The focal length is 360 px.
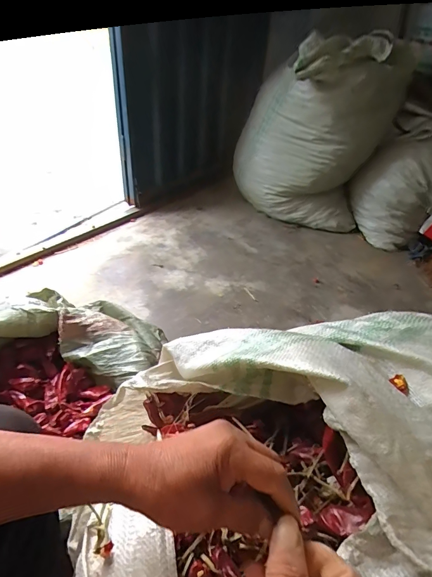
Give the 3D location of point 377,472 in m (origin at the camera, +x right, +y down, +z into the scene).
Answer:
(0.150, 0.171, 0.331)

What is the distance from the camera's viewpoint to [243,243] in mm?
1605

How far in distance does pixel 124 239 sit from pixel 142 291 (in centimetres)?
38.1

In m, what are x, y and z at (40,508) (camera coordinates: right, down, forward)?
(-0.132, 0.166, 0.269)

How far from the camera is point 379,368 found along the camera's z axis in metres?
0.39

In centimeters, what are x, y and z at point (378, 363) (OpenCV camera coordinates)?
(17.9, 8.2, 39.2)

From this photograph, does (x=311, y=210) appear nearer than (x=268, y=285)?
No

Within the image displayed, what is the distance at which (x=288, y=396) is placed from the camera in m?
0.45

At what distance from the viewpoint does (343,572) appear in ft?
0.76

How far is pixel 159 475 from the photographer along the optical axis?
0.26 m

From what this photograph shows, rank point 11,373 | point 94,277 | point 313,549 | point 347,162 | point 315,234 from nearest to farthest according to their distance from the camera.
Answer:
point 313,549 → point 11,373 → point 94,277 → point 347,162 → point 315,234

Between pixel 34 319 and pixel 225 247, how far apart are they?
0.94 m

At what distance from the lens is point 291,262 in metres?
1.50

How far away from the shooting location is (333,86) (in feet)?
4.40

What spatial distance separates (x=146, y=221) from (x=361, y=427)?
1.50 metres

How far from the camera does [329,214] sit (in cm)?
164.4

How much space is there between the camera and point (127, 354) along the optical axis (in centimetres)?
77.0

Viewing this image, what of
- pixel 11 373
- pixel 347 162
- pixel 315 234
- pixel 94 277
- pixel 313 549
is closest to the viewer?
pixel 313 549

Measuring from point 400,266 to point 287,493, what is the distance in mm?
1460

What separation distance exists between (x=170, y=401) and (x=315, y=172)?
1.28m

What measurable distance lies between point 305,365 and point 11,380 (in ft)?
2.21

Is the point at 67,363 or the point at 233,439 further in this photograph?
the point at 67,363

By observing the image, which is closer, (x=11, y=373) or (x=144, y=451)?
(x=144, y=451)
